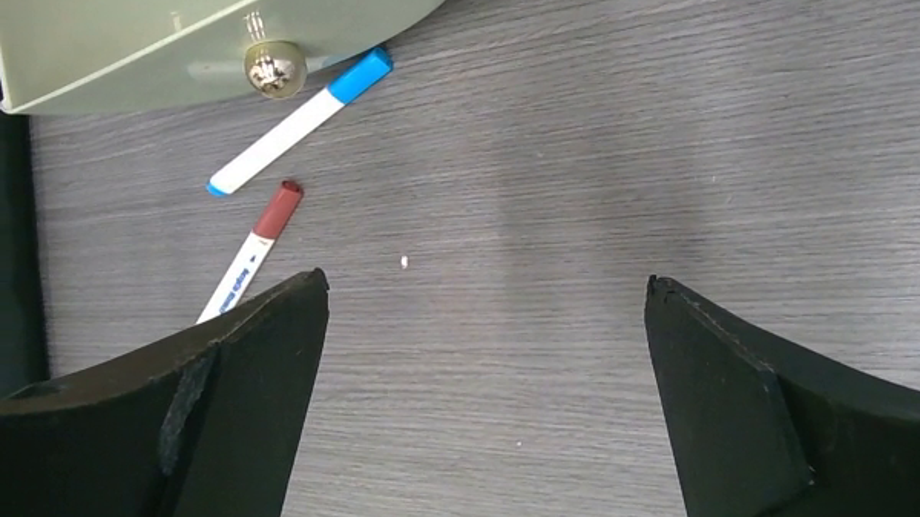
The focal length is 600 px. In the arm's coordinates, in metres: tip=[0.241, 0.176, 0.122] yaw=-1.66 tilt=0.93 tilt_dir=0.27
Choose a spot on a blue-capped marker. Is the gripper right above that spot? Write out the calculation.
Blue-capped marker: at (373, 66)
Going straight down, the gripper lands at: (594, 257)
Error right in the picture ≈ -0.099 m
Error up in the picture ≈ 0.083 m
Picture right, in the arm's axes = (cos(yaw), sin(yaw)) = (cos(-1.66), sin(-1.66)) = (-0.089, -0.996)
Picture up, in the arm's axes = (-sin(yaw), cos(yaw)) = (0.996, -0.089)
Move = error right × picture right + error up × picture up = -0.099 × (-0.089, -0.996) + 0.083 × (0.996, -0.089) = (0.091, 0.091) m
New position = tip + move = (0.241, 0.176) + (0.091, 0.091) = (0.332, 0.267) m
Length of the move = √(0.091² + 0.091²) = 0.129 m
Lined up (within 0.02 m)? 0.129 ≥ 0.02, so no
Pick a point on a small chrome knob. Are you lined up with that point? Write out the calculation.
Small chrome knob: at (273, 65)
Going straight down, the gripper lands at: (594, 257)
Error right in the picture ≈ -0.105 m
Error up in the picture ≈ 0.073 m
Picture right, in the arm's axes = (cos(yaw), sin(yaw)) = (cos(-1.66), sin(-1.66)) = (-0.089, -0.996)
Picture up, in the arm's axes = (-sin(yaw), cos(yaw)) = (0.996, -0.089)
Move = error right × picture right + error up × picture up = -0.105 × (-0.089, -0.996) + 0.073 × (0.996, -0.089) = (0.082, 0.098) m
New position = tip + move = (0.241, 0.176) + (0.082, 0.098) = (0.323, 0.274) m
Length of the move = √(0.082² + 0.098²) = 0.128 m
Lined up (within 0.02 m)? 0.128 ≥ 0.02, so no
